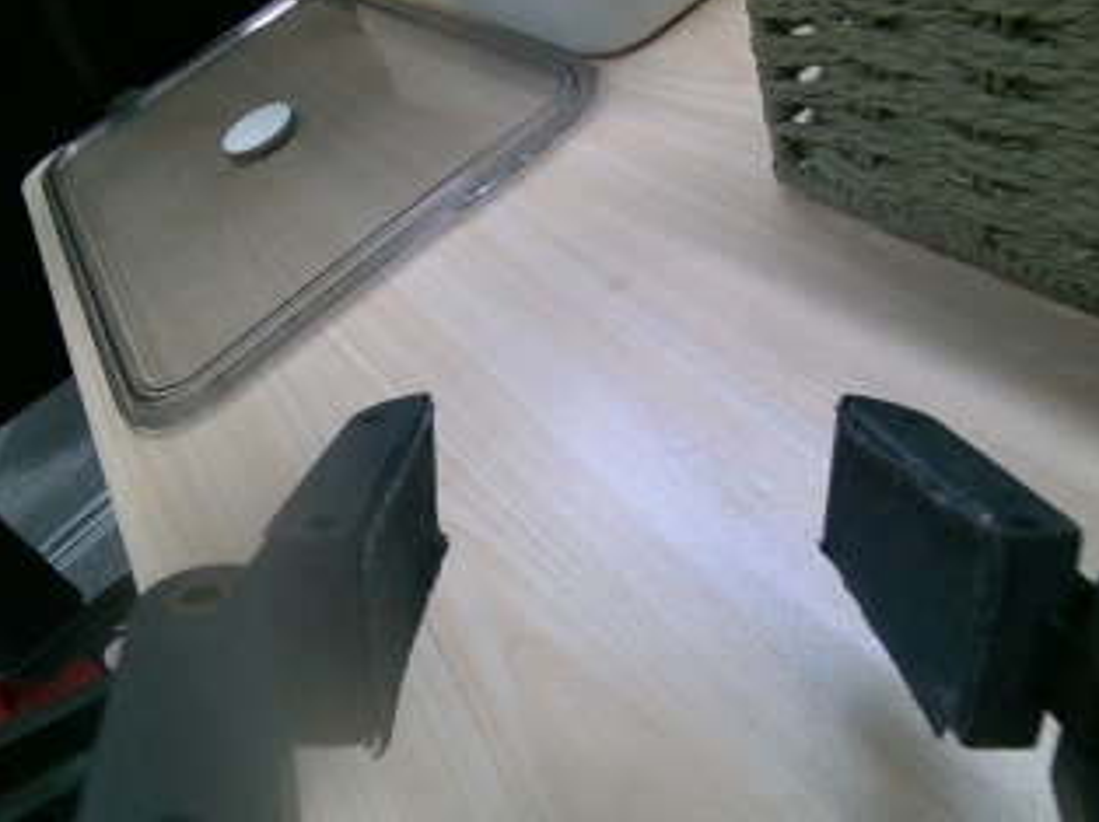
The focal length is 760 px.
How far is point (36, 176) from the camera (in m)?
0.43
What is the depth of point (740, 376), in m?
0.17
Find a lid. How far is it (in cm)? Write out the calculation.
Pixel: (351, 117)
Edge pixels: (88, 315), (470, 25)
Apparent size = √((470 - 88)² + (315 - 25)²) = 480 px
Physical size ≈ 20.3 cm
Depth = focal length × physical size / apparent size = 760 × 20.3 / 480 = 32.1 cm
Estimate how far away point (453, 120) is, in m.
0.30
